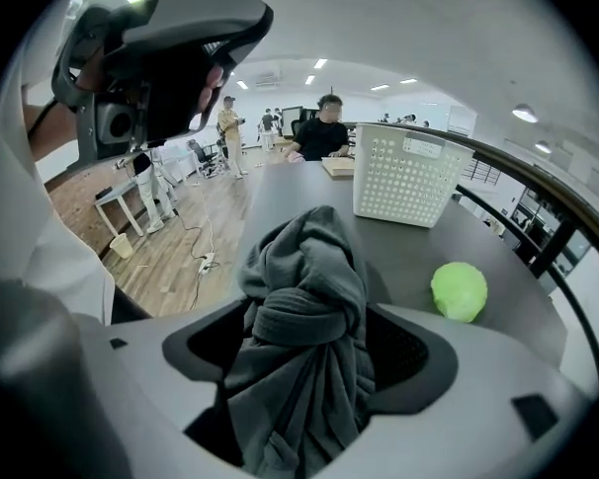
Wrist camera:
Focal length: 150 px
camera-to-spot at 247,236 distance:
32.4 cm.
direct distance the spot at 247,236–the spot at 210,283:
98.6 cm.
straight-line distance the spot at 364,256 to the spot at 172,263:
165.4 cm.
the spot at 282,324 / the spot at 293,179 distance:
56.3 cm.
